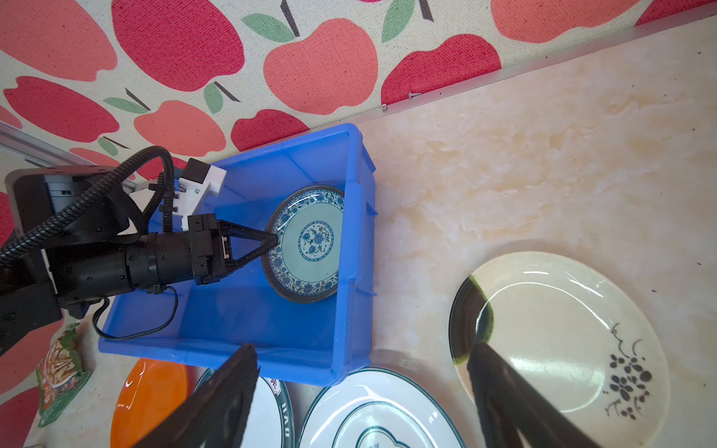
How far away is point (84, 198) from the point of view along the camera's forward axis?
0.713ft

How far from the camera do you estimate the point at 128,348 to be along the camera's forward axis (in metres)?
0.297

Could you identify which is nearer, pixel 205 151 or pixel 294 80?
pixel 294 80

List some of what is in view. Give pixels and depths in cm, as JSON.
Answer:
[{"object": "cream plate", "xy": [562, 341], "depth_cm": 22.0}]

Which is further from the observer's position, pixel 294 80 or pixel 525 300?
pixel 294 80

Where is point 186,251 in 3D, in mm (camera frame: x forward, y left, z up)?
(278, 195, -39)

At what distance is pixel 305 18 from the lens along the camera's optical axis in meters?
0.329

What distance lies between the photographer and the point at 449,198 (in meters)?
0.309

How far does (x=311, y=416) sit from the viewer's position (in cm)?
26.7

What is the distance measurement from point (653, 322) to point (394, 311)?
8.60 inches

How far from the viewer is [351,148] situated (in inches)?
10.64

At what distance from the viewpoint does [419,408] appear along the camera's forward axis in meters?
0.242

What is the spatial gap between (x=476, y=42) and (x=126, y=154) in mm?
761

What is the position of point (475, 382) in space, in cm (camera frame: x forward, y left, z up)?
(9.1, -4.1, -5.7)

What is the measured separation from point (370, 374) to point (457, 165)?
9.84 inches

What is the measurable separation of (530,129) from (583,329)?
206mm

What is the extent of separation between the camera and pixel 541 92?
31.1 centimetres

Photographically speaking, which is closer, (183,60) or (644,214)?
(644,214)
